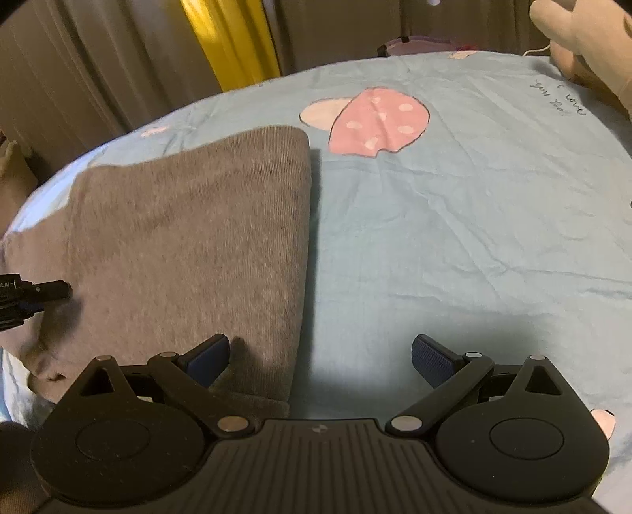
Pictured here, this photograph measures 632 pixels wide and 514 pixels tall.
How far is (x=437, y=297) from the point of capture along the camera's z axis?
165mm

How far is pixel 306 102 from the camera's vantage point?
0.312 meters

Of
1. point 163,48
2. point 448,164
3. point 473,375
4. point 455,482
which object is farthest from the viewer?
point 163,48

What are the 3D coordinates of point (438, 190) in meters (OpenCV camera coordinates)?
(0.088, -0.058, 0.203)

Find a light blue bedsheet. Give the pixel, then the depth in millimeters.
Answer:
(454,218), 188 millimeters

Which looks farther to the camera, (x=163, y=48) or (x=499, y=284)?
(x=163, y=48)

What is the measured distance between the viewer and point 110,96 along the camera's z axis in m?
0.854

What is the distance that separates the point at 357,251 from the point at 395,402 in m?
0.098

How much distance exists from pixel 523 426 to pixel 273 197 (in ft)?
0.631

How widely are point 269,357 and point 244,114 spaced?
31.2 centimetres

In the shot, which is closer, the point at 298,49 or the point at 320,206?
the point at 320,206

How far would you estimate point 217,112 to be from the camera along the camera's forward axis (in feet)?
1.191

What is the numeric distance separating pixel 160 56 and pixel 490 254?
127.6 cm

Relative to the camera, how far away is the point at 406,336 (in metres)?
0.159

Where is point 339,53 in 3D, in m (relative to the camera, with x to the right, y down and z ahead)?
(0.073, -0.813, 0.907)

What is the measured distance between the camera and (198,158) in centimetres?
23.1

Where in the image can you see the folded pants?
(189, 237)

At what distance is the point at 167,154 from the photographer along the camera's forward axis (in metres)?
0.334

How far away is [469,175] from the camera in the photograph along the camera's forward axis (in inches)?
7.99
